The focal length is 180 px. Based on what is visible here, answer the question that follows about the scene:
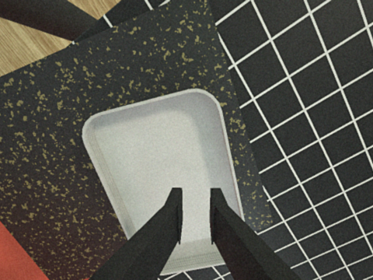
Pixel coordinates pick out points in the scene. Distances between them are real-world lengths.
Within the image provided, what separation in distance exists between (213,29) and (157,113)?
0.09 m

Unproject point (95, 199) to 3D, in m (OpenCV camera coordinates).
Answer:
(-0.103, 0.068, 0.213)

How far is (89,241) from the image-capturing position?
0.23 metres

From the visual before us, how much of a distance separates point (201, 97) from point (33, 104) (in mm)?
163

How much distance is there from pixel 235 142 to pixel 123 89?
12.1 centimetres

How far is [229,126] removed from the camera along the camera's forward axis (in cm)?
17.8

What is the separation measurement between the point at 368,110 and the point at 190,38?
0.18m

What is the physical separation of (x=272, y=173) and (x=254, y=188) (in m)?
0.03

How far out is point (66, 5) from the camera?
16.94 inches

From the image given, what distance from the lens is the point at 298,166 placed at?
7.40 inches

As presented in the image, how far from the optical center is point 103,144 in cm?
18.9

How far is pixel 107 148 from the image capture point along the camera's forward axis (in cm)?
19.0

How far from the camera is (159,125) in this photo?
17.9cm

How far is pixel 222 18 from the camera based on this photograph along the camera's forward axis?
0.500ft

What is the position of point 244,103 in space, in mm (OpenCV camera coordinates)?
(57, -35, 172)

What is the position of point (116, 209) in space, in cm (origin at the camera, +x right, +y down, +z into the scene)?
(-7.1, 7.2, 19.2)

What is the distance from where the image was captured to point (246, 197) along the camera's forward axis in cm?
20.1
